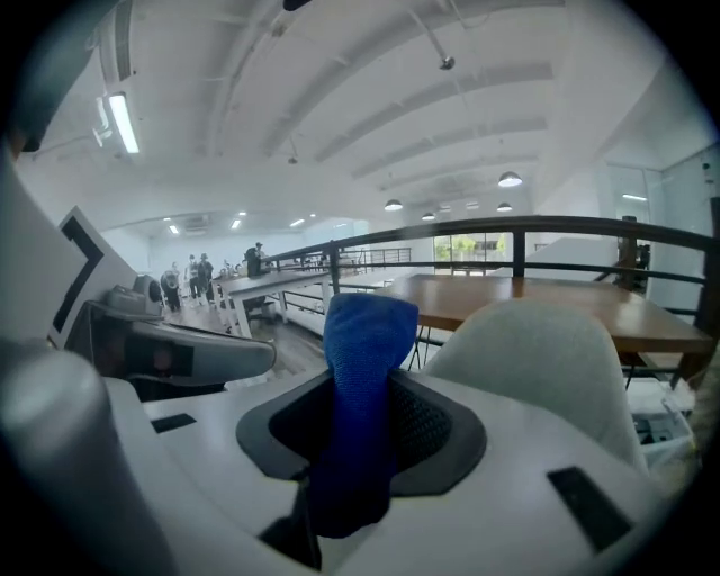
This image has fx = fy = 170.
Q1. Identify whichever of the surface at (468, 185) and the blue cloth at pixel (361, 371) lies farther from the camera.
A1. the surface at (468, 185)

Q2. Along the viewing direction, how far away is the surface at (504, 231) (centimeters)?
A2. about 66.2 cm

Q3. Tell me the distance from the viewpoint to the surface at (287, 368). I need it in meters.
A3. about 1.302 m

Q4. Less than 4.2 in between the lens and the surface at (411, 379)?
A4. yes

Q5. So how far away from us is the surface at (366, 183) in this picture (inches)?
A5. about 194.7 in

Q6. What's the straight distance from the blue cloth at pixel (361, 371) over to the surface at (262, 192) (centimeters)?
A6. about 431.3 cm

